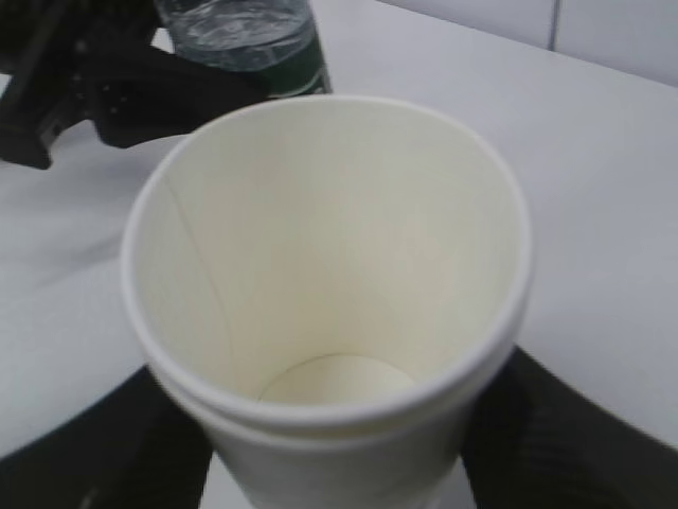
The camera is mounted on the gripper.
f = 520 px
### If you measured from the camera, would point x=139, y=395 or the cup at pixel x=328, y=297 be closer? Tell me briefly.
That would be point x=139, y=395.

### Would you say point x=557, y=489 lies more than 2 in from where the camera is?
yes

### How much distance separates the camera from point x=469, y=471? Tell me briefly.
Maybe 4.1 in.

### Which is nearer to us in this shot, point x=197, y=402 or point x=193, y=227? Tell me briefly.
Point x=197, y=402 is closest.

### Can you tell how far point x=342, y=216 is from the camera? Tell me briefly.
It's 5.0 in away.

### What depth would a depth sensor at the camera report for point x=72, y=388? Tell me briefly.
Its depth is about 8.7 in.

